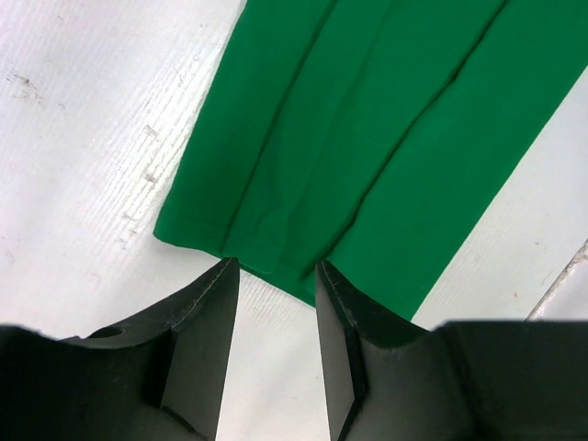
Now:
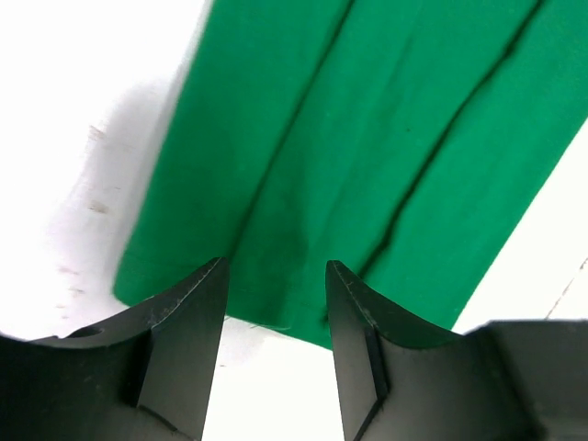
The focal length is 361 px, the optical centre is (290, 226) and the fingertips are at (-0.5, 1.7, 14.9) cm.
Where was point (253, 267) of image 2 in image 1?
[246, 225]
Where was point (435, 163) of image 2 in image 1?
[390, 165]
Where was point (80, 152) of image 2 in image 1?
[141, 142]
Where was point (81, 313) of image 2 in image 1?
[134, 247]
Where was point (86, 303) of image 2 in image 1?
[138, 241]
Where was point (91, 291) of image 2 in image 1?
[141, 233]
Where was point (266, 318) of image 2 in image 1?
[256, 266]
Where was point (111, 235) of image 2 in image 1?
[156, 196]
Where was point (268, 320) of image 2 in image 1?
[257, 268]
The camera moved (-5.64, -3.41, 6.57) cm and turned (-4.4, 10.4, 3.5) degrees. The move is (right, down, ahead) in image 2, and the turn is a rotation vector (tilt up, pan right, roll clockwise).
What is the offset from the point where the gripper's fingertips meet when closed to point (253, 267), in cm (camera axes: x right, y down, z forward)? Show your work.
Same point in image 1: (246, 225)
Lens distortion: small
Corrected for the turn = (246, 225) rotated by (4.4, -10.4, -3.5) degrees = (176, 201)
Shift in x = 176 - 253 = -77 px
Pixels from centre = 176 - 290 = -114 px
Depth = (focal length * move right - pixels from centre * move ahead) / shift = (361 * (-5.64) - (-114) * 6.57) / (-77) = (-2036.04 - (-748.98)) / (-77) = -1287.06 / (-77) = 16.7 cm
Right of the camera = (x - centre x) * depth / focal length = (253 - 290) * 16.7 / 361 = -1.7 cm
Down from the camera = (y - centre y) * depth / focal length = (267 - 226) * 16.7 / 361 = 1.9 cm
From the fingertips = (right, down, depth) - fingertips = (-1.7, 1.9, 16.7) - (-0.5, 1.7, 14.9) = (-1.2, 0.2, 1.8) cm
Between the fingers? maybe
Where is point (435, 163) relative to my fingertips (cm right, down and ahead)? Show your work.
Same point in image 1: (390, 165)
Lens distortion: small
Corrected for the turn = (390, 165) rotated by (4.4, -10.4, -3.5) degrees = (319, 134)
Shift in x = 319 - 435 = -116 px
Pixels from centre = 319 - 290 = 29 px
Depth = (focal length * move right - pixels from centre * move ahead) / shift = (361 * (-5.64) - 29 * 6.57) / (-116) = (-2036.04 - 190.53) / (-116) = -2226.57 / (-116) = 19.2 cm
Right of the camera = (x - centre x) * depth / focal length = (435 - 290) * 19.2 / 361 = 7.7 cm
Down from the camera = (y - centre y) * depth / focal length = (163 - 226) * 19.2 / 361 = -3.4 cm
From the fingertips = (right, down, depth) - fingertips = (7.7, -3.4, 19.2) - (-0.5, 1.7, 14.9) = (8.2, -5.1, 4.3) cm
Between the fingers? no
